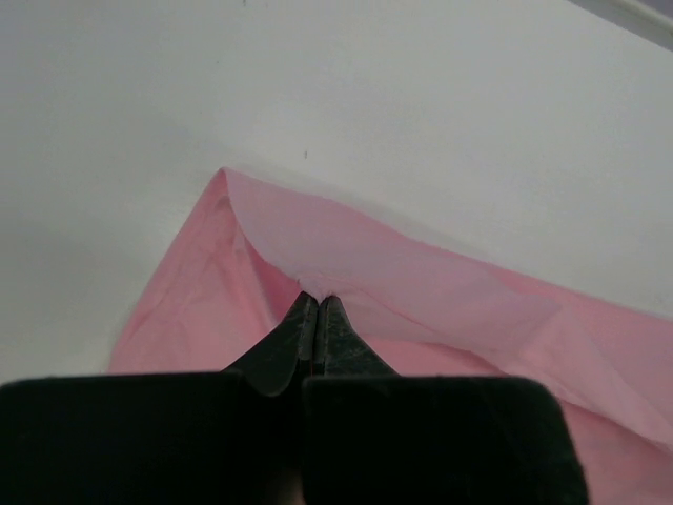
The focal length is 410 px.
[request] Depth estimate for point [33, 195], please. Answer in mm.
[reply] Close to 314 mm.
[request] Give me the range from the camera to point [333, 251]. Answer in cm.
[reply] Depth: 32.8 cm.
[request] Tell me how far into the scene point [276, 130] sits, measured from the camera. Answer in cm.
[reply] I'd estimate 34.4 cm.
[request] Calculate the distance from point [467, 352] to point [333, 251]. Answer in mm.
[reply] They're about 136 mm apart.
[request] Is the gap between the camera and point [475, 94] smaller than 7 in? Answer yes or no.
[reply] No.
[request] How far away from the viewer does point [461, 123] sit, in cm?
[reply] It's about 36.7 cm away.
